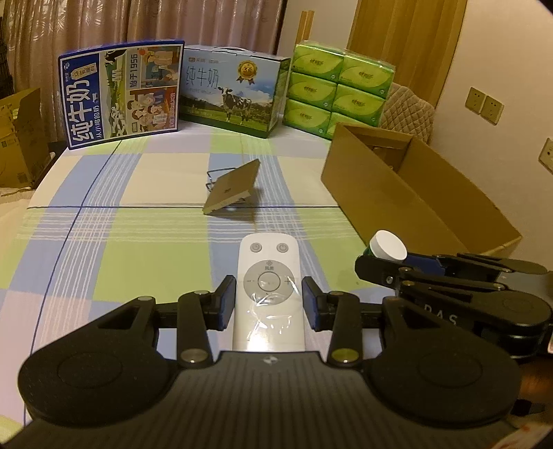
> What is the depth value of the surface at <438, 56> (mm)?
688
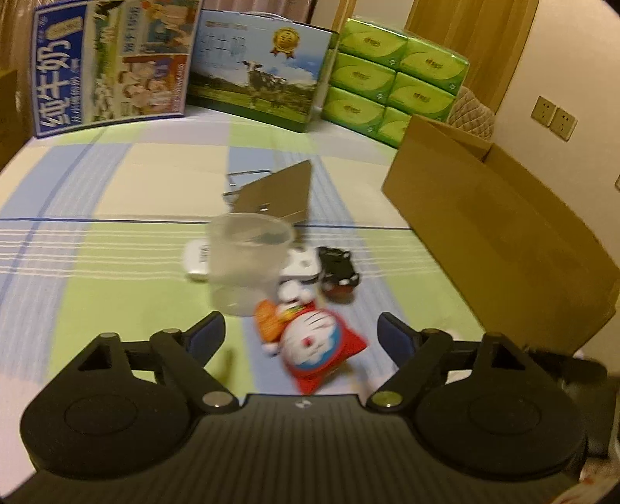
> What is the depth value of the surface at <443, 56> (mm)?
422
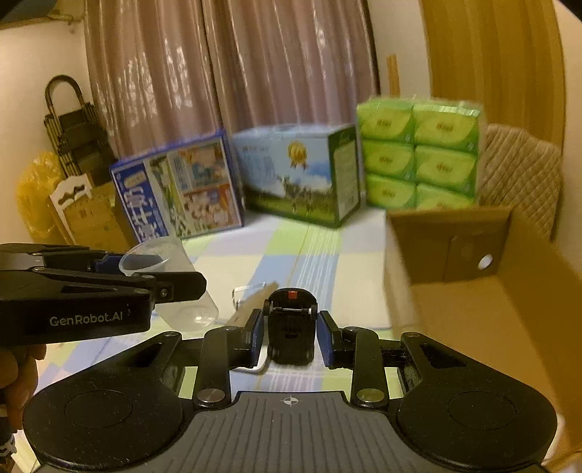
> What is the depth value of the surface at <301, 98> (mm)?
1271
